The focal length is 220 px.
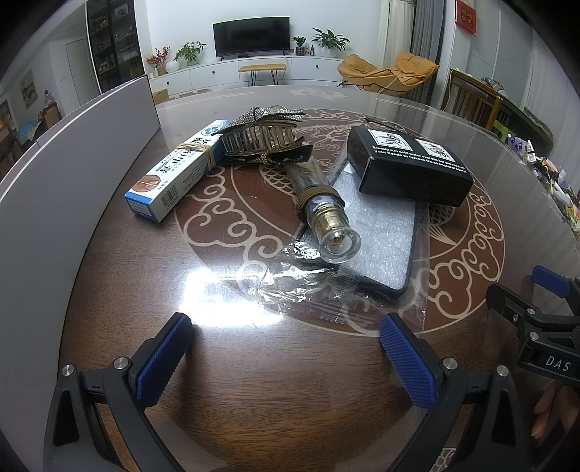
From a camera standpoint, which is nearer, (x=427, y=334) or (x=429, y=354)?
(x=429, y=354)

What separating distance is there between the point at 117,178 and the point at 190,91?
3123 mm

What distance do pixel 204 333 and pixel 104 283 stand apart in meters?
0.11

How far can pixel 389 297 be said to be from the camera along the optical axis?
13.1 cm

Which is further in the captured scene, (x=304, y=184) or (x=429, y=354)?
(x=304, y=184)

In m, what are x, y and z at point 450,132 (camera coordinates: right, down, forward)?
(0.340, -0.245, 0.326)

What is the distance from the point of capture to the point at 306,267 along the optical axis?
145mm

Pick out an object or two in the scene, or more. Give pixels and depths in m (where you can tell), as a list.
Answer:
- black box (410, 171): 0.147 m
- blue-and-white carton (174, 174): 0.173 m
- glass bottle (319, 203)

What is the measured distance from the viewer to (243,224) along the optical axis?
168mm

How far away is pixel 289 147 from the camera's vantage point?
193 millimetres

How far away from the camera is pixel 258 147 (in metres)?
0.20

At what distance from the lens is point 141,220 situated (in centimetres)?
17.5

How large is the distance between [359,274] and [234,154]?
17.0 cm

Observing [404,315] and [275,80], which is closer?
[404,315]

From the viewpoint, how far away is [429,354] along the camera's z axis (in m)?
0.07

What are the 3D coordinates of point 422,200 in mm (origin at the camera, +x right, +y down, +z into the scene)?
(120, -44, 170)

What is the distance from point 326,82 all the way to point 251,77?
982 mm

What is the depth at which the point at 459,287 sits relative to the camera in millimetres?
132
